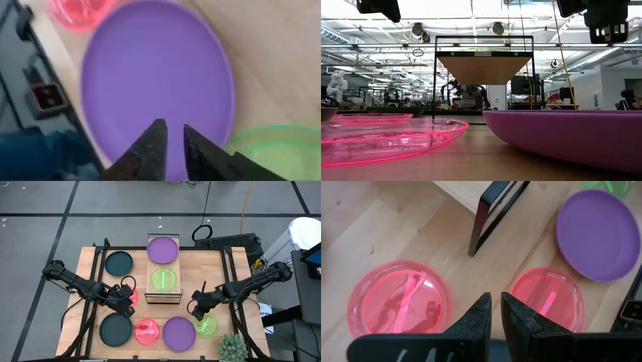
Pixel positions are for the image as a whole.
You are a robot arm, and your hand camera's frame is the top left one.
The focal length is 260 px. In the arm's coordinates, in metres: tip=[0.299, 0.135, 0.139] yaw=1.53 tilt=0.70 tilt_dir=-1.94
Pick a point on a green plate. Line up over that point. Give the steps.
Green plate: at (303, 150)
Spot straight below the gripper: (263, 87)
Offset right in the picture ≈ 0.035 m
Offset up in the picture ≈ -0.050 m
Picture right, in the arm's axes = (cos(yaw), sin(yaw)) = (cos(1.53), sin(1.53)) = (0.041, 0.999)
Picture up, in the arm's axes = (-sin(yaw), cos(yaw)) = (-0.999, 0.041)
Move = offset right × picture right + offset up × picture up = 0.035 × (0.041, 0.999) + (-0.050) × (-0.999, 0.041) = (0.051, 0.033) m
New position = tip + move = (0.299, 0.135) + (0.051, 0.033) = (0.350, 0.168) m
Distance to move = √(0.051² + 0.033²) = 0.061 m
Lined up already (within 0.02 m)? 0.061 ≥ 0.02, so no
